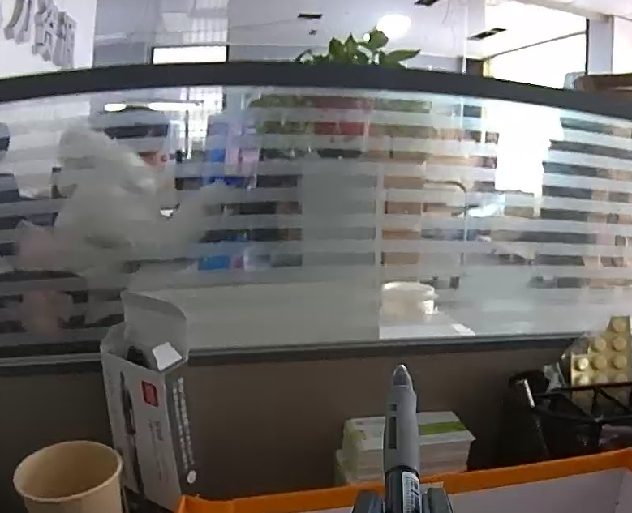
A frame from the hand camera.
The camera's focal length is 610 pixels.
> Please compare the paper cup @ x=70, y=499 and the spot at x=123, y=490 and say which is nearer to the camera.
The paper cup @ x=70, y=499, I think.
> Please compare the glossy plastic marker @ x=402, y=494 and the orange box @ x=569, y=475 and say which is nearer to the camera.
The glossy plastic marker, I think.
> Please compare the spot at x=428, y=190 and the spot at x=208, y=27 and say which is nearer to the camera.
The spot at x=428, y=190, I think.
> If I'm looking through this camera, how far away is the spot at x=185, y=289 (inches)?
It's 17.9 in away.
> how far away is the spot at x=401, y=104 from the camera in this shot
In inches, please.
Somewhere near 17.9 in.
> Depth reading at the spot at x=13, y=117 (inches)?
The depth is 16.2 in.
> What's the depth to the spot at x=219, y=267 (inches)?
17.9 in from the camera.
